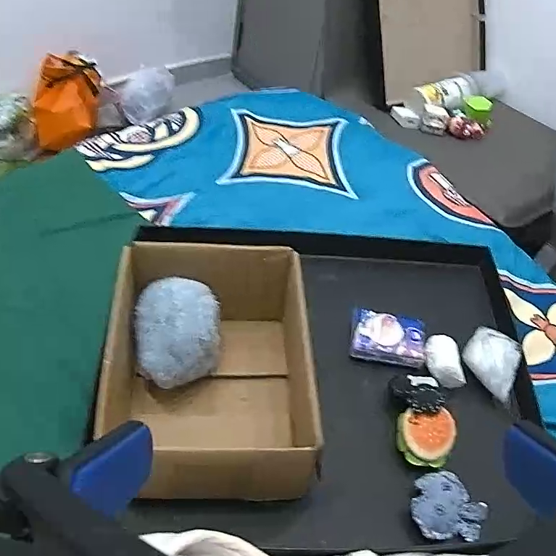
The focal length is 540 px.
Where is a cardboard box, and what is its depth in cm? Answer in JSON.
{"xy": [209, 380], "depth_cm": 48.2}
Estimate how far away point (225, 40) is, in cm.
180.0
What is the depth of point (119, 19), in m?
1.451
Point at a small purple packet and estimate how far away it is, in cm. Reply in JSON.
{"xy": [385, 334], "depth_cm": 53.5}
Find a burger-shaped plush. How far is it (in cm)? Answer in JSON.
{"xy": [427, 434], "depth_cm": 45.7}
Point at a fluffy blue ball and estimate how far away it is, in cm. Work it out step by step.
Location: (178, 333)
Edges: (176, 276), (176, 388)
Size in pixels = 388 - 276 = 112 px
True size ~ 9.6 cm
Distance from the camera = focal length * true size / size in pixels = 540 * 9.6 / 112 = 46.3 cm
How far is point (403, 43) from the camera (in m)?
0.958
